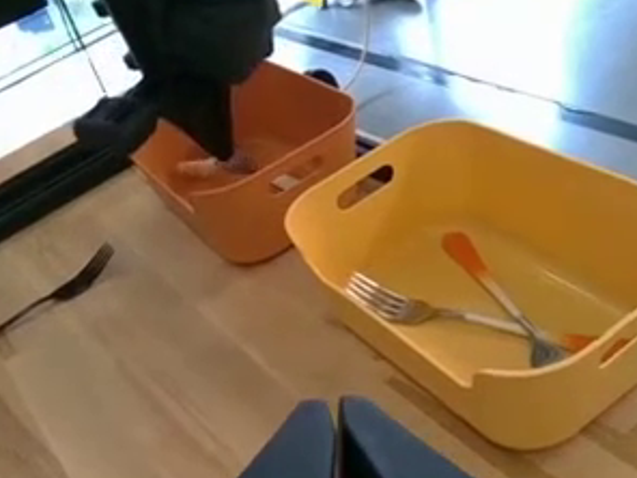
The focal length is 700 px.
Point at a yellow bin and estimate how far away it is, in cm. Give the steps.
Position in the image: (592, 244)
Opposite edges: (430, 390), (536, 147)
Apparent span = √((536 - 430)² + (390 - 147)²) = 265 px
Physical span ≈ 15.3 cm
Depth = focal length · physical span / apparent span = 700 · 15.3 / 265 = 40.4 cm
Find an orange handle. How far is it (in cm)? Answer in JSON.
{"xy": [459, 246], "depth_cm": 46.5}
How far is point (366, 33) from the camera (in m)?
2.90
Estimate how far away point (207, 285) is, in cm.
52.9
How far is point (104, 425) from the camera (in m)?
0.45
